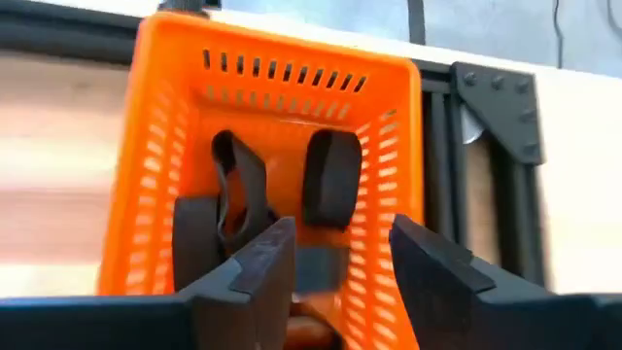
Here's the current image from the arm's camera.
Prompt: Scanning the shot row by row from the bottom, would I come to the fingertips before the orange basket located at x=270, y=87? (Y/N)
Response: Y

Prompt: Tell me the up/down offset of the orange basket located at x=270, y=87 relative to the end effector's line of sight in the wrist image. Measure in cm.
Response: 4.2 cm up

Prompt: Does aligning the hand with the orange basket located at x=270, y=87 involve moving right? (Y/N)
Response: N

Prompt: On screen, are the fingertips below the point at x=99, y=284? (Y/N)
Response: N

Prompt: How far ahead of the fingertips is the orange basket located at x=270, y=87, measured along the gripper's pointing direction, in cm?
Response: 6.2 cm

